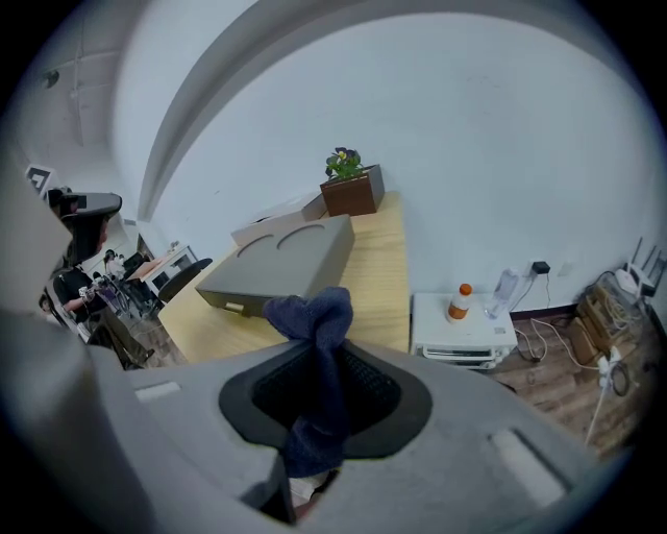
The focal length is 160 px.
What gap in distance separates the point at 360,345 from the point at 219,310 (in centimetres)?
25.7

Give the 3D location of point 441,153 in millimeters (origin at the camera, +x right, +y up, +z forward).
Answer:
(331, 330, 353)

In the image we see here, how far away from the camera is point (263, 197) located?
677 mm

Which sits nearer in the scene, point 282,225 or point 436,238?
point 282,225

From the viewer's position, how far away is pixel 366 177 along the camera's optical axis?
1.034ft

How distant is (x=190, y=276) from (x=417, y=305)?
4.581 feet

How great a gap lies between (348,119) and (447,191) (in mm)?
387

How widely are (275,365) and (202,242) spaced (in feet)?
5.095

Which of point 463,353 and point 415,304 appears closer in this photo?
point 463,353

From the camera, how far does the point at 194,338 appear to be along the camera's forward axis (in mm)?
194

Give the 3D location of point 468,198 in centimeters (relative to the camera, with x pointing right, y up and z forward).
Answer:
(44.9, 21.5, 39.3)

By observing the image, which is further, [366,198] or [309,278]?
[366,198]

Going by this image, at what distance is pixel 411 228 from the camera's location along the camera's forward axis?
1.757 ft

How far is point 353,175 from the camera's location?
0.328 metres

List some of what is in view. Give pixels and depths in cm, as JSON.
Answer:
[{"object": "grey box", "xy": [282, 266], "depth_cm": 18.5}, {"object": "dark blue cloth", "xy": [331, 316], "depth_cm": 9.9}]

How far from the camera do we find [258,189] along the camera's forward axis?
656 mm

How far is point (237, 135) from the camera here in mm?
512

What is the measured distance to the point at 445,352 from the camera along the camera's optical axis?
44.1 centimetres
